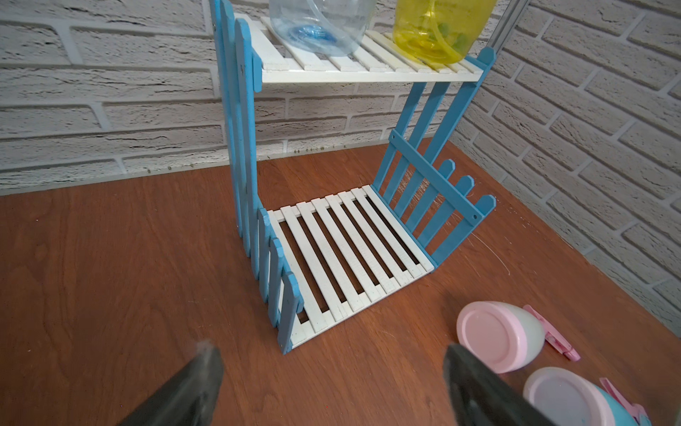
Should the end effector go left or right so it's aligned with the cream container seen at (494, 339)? right
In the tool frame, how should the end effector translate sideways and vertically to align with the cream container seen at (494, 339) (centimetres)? right 20.9 centimetres and down 18.4 centimetres
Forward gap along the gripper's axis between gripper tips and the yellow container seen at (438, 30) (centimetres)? 21.4 centimetres
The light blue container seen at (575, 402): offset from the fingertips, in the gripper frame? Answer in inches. right 10.8 inches, down 8.1 inches and forward 3.6 inches
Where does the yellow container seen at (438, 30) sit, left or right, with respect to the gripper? right
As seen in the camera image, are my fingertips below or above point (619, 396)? above
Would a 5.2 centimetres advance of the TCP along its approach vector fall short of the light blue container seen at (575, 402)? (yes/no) yes
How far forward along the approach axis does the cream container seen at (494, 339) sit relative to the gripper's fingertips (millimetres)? 150 millimetres
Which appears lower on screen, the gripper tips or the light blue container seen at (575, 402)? the light blue container seen at (575, 402)
